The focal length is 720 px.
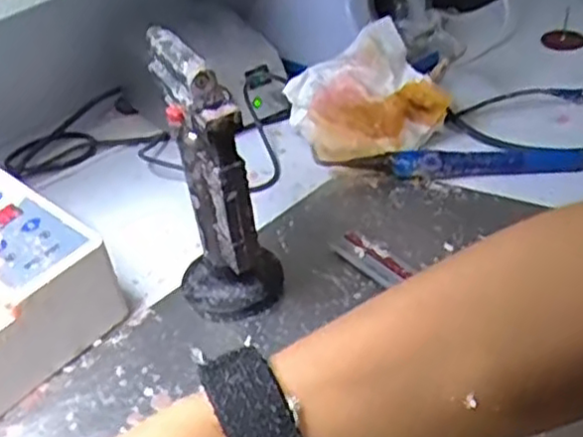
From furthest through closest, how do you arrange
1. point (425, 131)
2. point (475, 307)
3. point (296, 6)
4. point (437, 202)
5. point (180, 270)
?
point (296, 6) > point (425, 131) > point (437, 202) > point (180, 270) > point (475, 307)

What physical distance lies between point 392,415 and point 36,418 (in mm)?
214

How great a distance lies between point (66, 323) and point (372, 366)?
0.703 feet

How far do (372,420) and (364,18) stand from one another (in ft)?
1.37

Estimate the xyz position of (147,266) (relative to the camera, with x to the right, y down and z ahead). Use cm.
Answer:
(-9.2, 3.1, 45.5)

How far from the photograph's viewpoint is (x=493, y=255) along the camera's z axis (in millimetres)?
253

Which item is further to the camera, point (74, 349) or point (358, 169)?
point (358, 169)

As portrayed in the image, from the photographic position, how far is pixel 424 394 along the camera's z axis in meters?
0.23

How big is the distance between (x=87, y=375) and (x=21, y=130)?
29.9 centimetres

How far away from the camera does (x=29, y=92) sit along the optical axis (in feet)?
1.96

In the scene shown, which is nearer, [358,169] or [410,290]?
[410,290]

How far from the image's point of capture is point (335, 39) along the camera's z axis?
60.6 centimetres

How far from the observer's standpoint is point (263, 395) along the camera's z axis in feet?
0.73

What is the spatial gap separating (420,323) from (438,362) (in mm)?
13

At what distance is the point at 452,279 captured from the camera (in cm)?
24.8

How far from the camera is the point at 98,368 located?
0.39m

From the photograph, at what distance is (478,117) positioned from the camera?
55.6cm

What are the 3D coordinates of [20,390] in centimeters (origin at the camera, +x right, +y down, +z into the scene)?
(-14.2, 9.1, 37.0)

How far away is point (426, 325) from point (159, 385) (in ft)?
0.61

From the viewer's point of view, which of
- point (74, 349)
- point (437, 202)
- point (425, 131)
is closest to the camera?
point (74, 349)

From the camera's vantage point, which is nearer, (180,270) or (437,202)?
(180,270)

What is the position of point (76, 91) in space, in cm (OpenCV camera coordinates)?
(-18.6, -11.0, 61.2)

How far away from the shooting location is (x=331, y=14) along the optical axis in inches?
23.63
